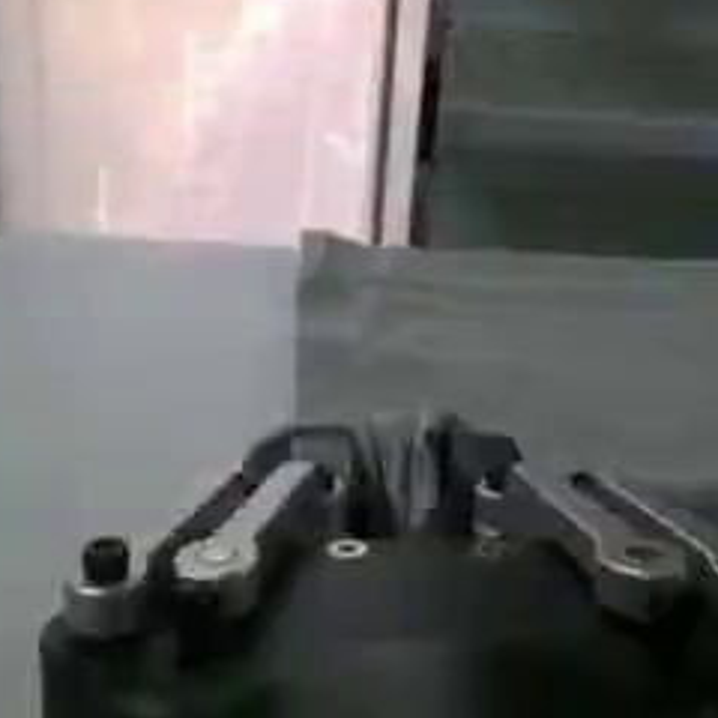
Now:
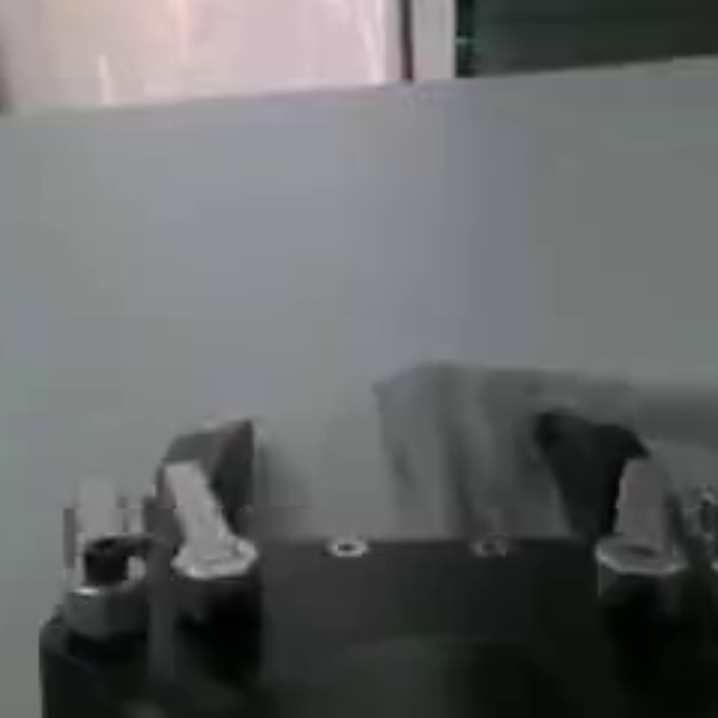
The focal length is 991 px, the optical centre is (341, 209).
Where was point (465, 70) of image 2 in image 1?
[417, 235]
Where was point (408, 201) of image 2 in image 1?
[308, 353]
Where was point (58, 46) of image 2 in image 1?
[54, 154]
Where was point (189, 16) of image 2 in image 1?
[182, 144]
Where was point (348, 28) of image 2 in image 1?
[329, 175]
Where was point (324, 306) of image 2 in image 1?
[217, 430]
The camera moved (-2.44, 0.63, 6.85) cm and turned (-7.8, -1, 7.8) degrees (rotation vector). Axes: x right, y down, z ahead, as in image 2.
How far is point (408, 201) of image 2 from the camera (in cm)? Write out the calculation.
Same point in image 1: (308, 353)
Lens distortion: small
Without the rotation = (308, 353) rotated by (7.8, 1, -7.8) degrees = (336, 219)
Disparity in x = 336 - 408 = -72 px
Pixels from centre = 336 - 341 = -5 px
Depth = (focal length * move right - pixels from centre * move ahead) / disparity = (991 * (-2.44) - (-5) * 6.85) / (-72) = (-2418.04 - (-34.25)) / (-72) = -2383.79 / (-72) = 33.1 cm
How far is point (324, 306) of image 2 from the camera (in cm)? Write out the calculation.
Same point in image 1: (217, 430)
Lens distortion: small
Without the rotation = (217, 430) rotated by (7.8, 1, -7.8) degrees = (258, 305)
Disparity in x = 258 - 324 = -66 px
Pixels from centre = 258 - 341 = -83 px
Depth = (focal length * move right - pixels from centre * move ahead) / disparity = (991 * (-2.44) - (-83) * 6.85) / (-66) = (-2418.04 - (-568.55)) / (-66) = -1849.49 / (-66) = 28.0 cm
